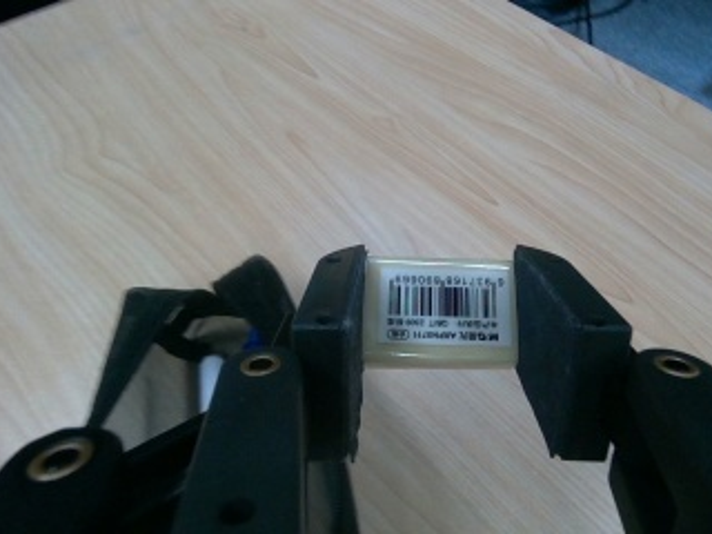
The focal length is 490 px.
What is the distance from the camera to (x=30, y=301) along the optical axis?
0.283 metres

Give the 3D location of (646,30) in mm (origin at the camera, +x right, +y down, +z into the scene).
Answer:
(873, -714, 1383)

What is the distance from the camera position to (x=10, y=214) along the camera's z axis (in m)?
0.317

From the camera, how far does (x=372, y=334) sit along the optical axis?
10.1 cm

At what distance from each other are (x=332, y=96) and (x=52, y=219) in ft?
0.670

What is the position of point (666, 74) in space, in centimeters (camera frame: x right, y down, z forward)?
(86.4, -53.7, 127.6)

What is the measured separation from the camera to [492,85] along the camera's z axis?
365mm

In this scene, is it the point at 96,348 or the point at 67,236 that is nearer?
the point at 96,348

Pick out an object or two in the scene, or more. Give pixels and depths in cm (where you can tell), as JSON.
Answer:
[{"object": "barcode label", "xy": [439, 312], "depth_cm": 10.2}, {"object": "pencil case", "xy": [170, 334]}]

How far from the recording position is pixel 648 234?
0.938ft

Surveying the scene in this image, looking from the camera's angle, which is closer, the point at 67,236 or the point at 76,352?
the point at 76,352

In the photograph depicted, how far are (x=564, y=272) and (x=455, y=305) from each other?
0.078 feet

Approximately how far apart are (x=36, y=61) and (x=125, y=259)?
22.5cm

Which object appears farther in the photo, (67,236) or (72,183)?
(72,183)

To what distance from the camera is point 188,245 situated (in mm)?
298

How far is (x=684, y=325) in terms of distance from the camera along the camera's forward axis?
0.253 meters

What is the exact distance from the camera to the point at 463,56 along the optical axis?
38.6 cm

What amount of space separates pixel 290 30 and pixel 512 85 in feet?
0.632
